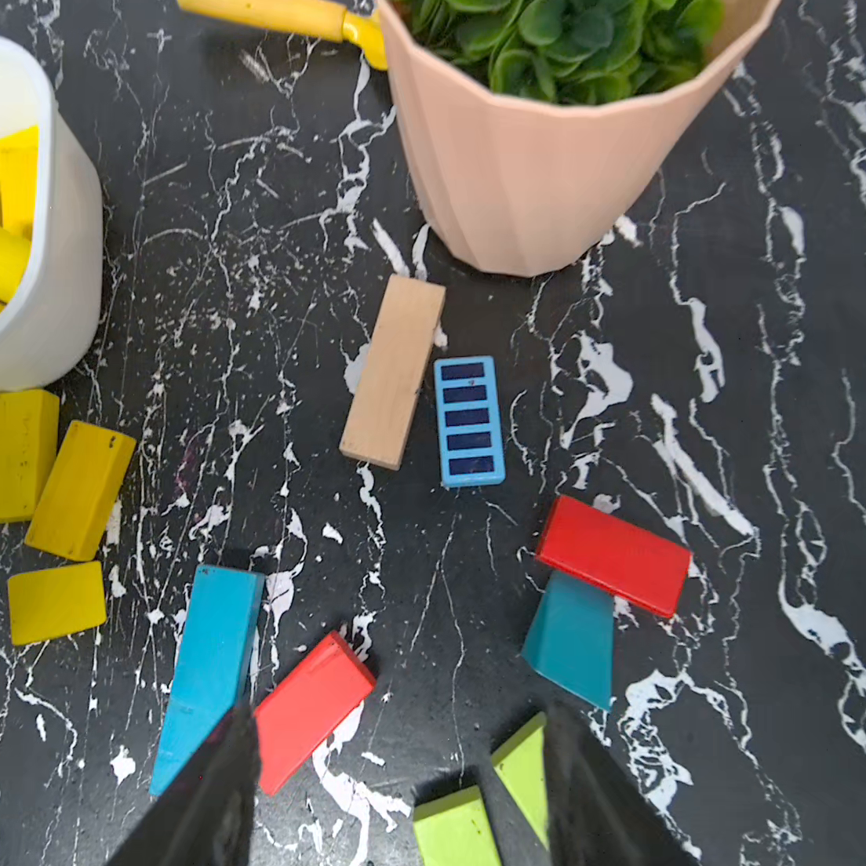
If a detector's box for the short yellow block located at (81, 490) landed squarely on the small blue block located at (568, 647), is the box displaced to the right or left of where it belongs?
Right.
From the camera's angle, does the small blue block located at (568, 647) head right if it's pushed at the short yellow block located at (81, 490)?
No.
